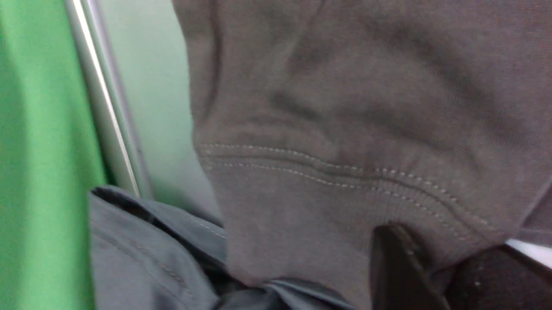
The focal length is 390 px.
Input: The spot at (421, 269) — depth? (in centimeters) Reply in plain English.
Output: The depth of the spot at (421, 269) is 9 centimeters.
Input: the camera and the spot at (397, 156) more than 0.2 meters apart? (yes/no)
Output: no
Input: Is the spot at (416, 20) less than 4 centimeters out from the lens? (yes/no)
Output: no
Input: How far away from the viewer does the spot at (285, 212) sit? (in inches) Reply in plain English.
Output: The spot at (285, 212) has a depth from the camera of 5 inches.
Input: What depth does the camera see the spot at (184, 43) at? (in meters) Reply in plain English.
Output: The distance from the camera to the spot at (184, 43) is 0.14 meters.
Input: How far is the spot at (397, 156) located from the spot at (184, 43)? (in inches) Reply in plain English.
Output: The straight-line distance between the spot at (397, 156) and the spot at (184, 43) is 3 inches.
